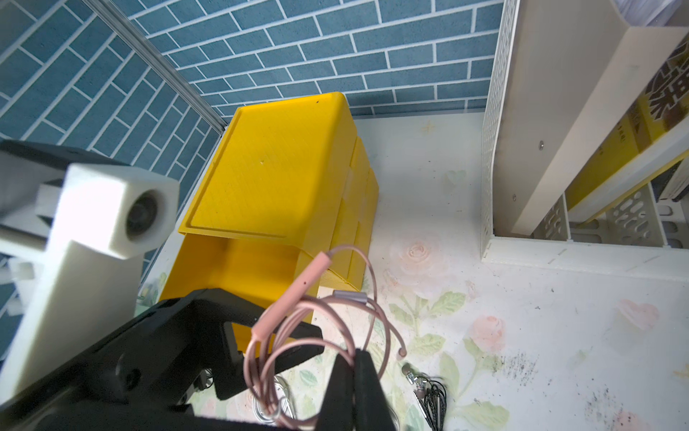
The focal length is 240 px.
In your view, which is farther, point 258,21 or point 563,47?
point 258,21

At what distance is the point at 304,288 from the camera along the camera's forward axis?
0.350 feet

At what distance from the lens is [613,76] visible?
142 mm

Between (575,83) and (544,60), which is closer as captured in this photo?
(575,83)

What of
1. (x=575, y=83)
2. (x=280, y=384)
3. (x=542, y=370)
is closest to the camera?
(x=575, y=83)

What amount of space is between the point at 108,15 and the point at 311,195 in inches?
29.08

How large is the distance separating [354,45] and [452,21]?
0.189m

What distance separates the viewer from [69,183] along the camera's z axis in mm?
96

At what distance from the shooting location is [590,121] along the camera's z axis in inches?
6.67

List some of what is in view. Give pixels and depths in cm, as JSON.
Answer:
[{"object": "pink wired earphones", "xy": [293, 297], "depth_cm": 10.5}]

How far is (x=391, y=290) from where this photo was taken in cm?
41.9

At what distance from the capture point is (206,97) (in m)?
0.762

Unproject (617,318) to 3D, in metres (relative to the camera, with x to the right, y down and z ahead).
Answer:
(0.350, 0.114, 0.314)

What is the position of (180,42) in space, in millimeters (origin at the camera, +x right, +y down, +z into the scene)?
(-422, -425, 609)

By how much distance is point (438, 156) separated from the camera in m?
0.498

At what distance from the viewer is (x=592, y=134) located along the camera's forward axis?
178 mm

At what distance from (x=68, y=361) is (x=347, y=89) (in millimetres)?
628

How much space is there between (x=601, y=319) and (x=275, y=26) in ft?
2.380
